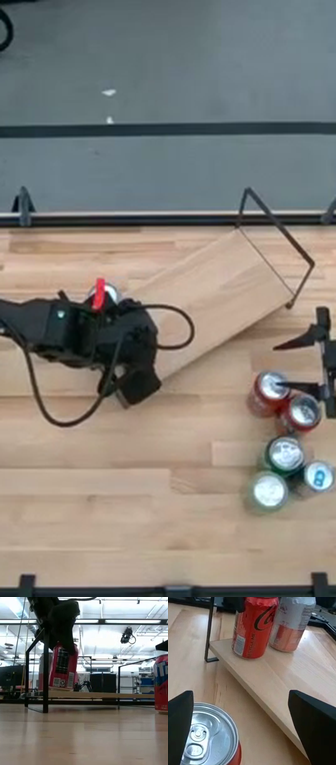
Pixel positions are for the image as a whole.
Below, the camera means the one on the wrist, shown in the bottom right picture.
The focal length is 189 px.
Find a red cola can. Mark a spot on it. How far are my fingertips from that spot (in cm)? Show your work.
Where the fingertips would meet: pixel (245, 696), depth: about 10.9 cm
Red cola can: pixel (255, 619), depth: about 30.8 cm
Forward = object depth - fingertip depth = 30.8 - 10.9 = 19.9 cm
Right of the fingertips: about 3.7 cm
Down from the fingertips: about -9.2 cm
Straight-line distance = sqrt(forward^2 + right^2 + down^2) = sqrt(19.9^2 + 3.7^2 + (-9.2)^2) = 22.2 cm
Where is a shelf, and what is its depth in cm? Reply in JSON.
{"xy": [285, 676], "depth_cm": 33.3}
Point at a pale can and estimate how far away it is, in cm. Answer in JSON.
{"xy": [292, 619], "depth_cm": 36.0}
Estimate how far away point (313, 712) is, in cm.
8.1
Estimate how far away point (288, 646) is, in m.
0.397
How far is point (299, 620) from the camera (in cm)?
36.1
